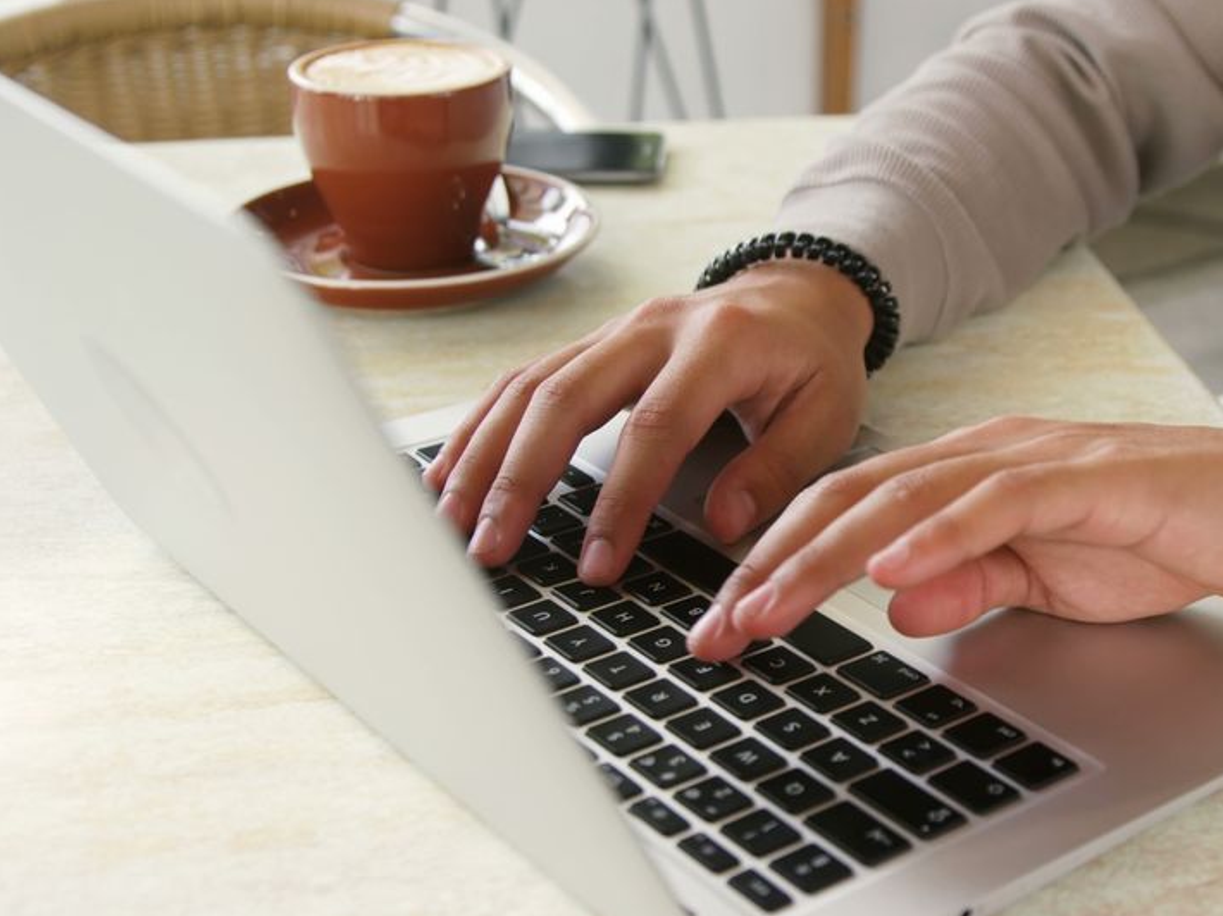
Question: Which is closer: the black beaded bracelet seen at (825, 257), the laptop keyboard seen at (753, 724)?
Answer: Measured from the camera, the closer of the black beaded bracelet seen at (825, 257) and the laptop keyboard seen at (753, 724) is the laptop keyboard.

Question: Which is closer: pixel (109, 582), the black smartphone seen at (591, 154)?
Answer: Measured from the camera, the closer of pixel (109, 582) and the black smartphone seen at (591, 154) is pixel (109, 582).

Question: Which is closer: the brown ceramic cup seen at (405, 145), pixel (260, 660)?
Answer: Measured from the camera, the closer of the brown ceramic cup seen at (405, 145) and pixel (260, 660) is pixel (260, 660).

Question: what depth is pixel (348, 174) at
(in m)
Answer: Pixel (348, 174) sits 0.989 metres from the camera.

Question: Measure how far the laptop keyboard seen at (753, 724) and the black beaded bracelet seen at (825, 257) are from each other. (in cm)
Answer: Going straight from the laptop keyboard seen at (753, 724) to the black beaded bracelet seen at (825, 257) covers 29.1 centimetres.

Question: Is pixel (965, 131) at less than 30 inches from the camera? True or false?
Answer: False.

